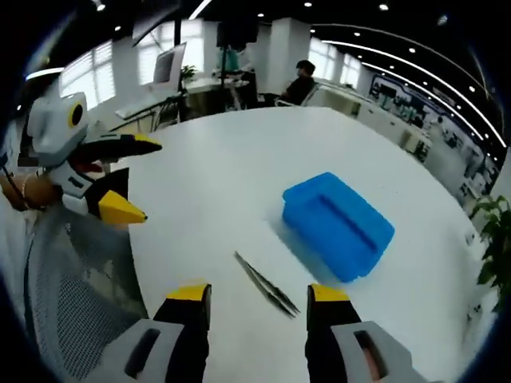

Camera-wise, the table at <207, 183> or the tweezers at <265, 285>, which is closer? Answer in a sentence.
It's the tweezers.
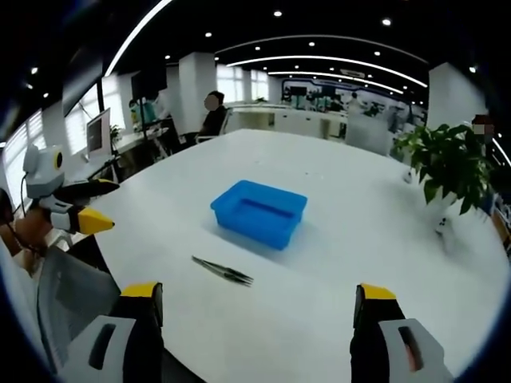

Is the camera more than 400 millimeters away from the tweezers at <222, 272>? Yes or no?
no
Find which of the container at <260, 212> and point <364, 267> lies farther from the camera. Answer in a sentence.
That would be the container at <260, 212>.
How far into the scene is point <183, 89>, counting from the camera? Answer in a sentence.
Point <183, 89> sits about 2974 millimeters away.
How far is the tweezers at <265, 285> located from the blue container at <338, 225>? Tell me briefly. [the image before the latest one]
163 millimeters
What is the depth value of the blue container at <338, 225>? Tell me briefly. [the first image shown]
Close to 271 millimeters.
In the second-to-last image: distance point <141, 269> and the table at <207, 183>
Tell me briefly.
Somewhere around 208 millimeters.
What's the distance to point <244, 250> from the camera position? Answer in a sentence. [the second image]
That's 303 millimeters.
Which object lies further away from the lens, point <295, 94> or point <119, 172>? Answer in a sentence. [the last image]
Point <295, 94> lies farther out.
